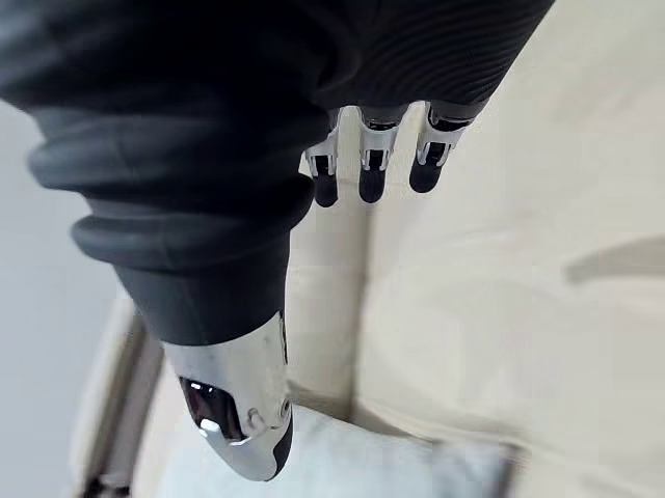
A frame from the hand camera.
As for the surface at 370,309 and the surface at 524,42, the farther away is the surface at 370,309.
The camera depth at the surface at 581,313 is 8.7in.
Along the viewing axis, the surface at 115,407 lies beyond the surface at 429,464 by 8.5in.
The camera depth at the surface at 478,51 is 2.5in.
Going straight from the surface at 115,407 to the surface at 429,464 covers 19.6in.
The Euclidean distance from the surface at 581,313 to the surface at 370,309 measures 13.2in.
